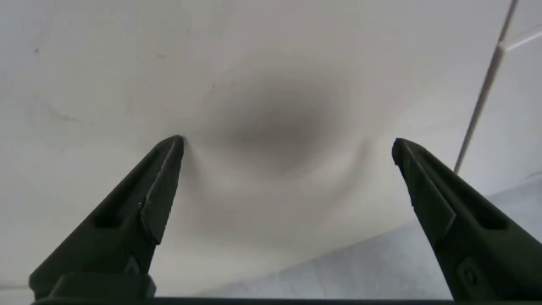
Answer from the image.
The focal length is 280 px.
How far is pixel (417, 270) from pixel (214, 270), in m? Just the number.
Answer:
0.435
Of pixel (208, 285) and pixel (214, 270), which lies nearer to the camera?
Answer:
pixel (214, 270)
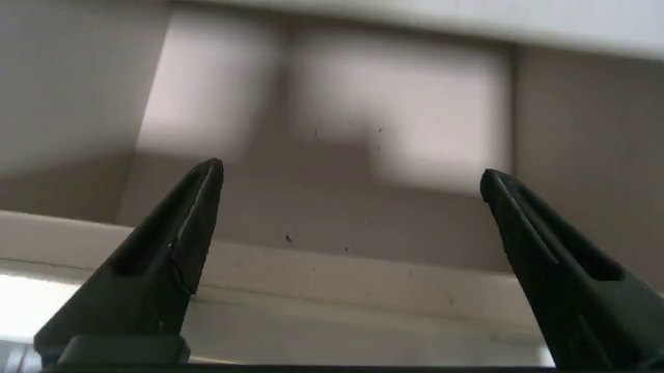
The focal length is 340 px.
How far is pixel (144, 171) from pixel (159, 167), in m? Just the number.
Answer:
0.017
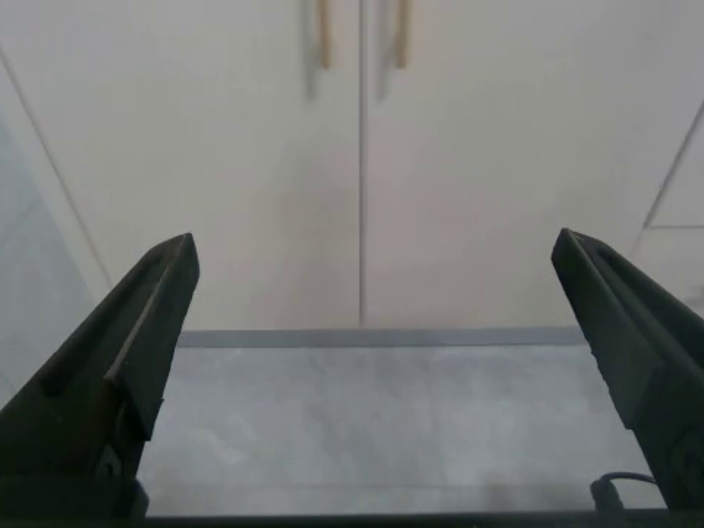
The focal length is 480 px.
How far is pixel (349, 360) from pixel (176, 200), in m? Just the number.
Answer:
0.444
